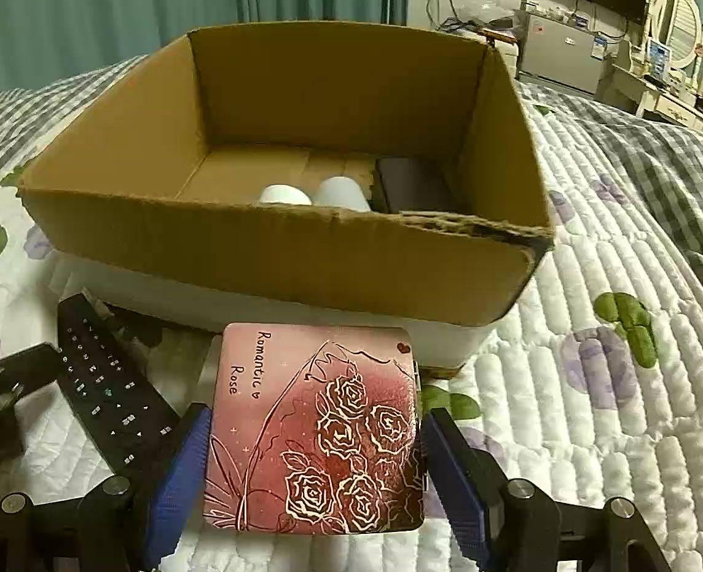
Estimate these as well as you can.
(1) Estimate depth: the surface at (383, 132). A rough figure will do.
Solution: 11 inches
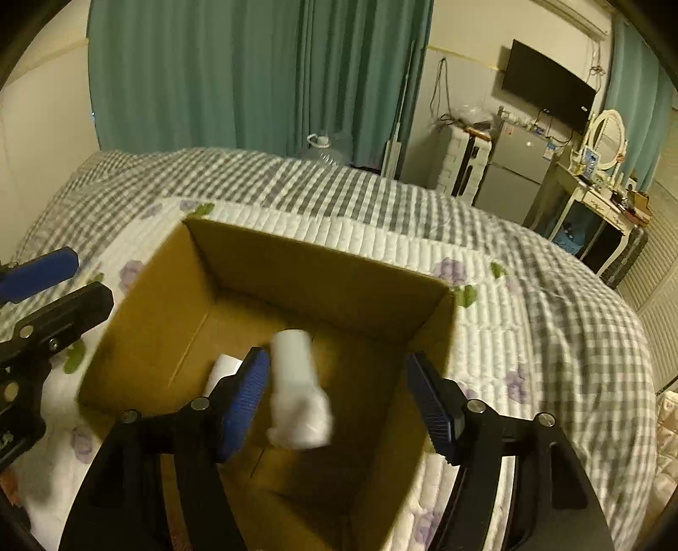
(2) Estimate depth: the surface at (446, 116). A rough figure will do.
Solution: 58 inches
